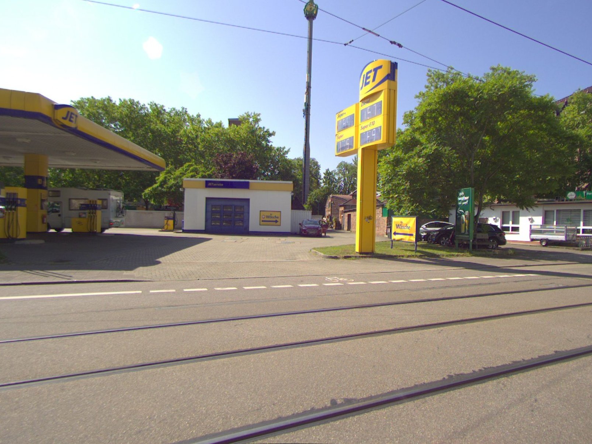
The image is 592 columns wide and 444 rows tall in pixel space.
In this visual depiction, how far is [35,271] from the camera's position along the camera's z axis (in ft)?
30.4

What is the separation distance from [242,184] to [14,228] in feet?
57.3

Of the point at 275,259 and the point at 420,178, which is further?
the point at 420,178

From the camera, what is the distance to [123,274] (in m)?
9.70

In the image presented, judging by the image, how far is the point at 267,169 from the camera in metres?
53.3

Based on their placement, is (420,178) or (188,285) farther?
(420,178)

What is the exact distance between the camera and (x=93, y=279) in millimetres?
8879

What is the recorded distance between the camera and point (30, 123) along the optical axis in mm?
14682

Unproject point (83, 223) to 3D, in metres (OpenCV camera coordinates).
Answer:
(-13.12, 0.07, 22.28)

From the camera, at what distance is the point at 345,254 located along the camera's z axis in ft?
50.3

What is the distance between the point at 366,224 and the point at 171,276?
9312mm

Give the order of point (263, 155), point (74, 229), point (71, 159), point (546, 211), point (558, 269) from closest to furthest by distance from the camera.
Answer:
point (558, 269) < point (74, 229) < point (71, 159) < point (546, 211) < point (263, 155)

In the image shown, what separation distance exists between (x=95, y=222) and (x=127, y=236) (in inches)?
141

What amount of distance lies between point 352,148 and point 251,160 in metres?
37.2

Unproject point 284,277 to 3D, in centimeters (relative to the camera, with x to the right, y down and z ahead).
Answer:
(-32, 144, 982)

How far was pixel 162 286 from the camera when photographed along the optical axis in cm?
799

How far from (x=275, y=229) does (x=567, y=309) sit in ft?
84.0

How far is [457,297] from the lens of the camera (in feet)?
25.2

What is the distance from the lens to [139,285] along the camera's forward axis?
827 centimetres

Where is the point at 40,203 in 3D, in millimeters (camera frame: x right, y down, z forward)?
(-15716, -1073, 22219)

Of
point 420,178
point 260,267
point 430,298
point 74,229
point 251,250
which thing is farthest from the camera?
point 74,229

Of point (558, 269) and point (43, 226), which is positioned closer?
point (558, 269)

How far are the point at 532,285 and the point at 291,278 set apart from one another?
641 centimetres
